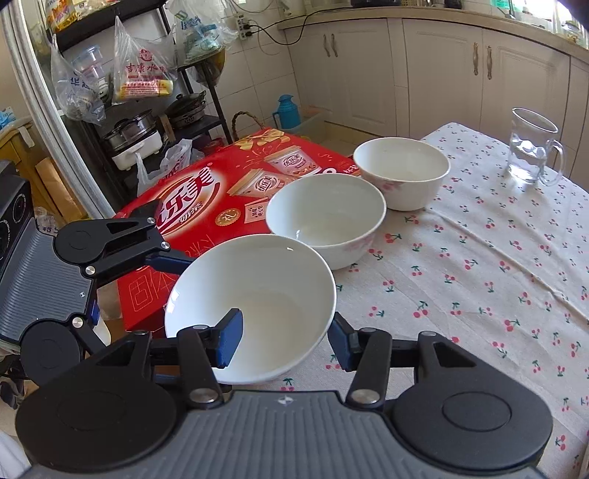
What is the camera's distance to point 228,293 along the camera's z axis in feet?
0.584

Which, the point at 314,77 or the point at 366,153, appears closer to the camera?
the point at 366,153

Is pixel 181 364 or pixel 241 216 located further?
pixel 241 216

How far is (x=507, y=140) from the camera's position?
0.770 meters

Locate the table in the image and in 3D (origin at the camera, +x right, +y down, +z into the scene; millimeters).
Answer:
[479, 280], at (183, 26, 211)

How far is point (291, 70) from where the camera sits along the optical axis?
153.2 centimetres

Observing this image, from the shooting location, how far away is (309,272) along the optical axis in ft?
0.543

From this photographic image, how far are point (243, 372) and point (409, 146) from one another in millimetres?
311

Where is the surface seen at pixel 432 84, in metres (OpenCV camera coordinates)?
(0.647, -0.738, 0.909)

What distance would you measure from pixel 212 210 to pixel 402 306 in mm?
318

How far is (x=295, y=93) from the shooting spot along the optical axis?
1648 millimetres

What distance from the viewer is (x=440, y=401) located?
50mm

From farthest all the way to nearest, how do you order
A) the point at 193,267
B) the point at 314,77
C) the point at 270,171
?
the point at 314,77 > the point at 270,171 > the point at 193,267

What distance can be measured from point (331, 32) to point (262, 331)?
156.5 cm

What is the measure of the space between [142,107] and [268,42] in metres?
0.856

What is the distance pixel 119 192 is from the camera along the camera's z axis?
41.17 inches

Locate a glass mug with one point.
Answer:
(534, 147)

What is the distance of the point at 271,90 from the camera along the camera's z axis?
60.76 inches

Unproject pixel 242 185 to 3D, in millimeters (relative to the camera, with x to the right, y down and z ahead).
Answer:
(-74, -115, 453)
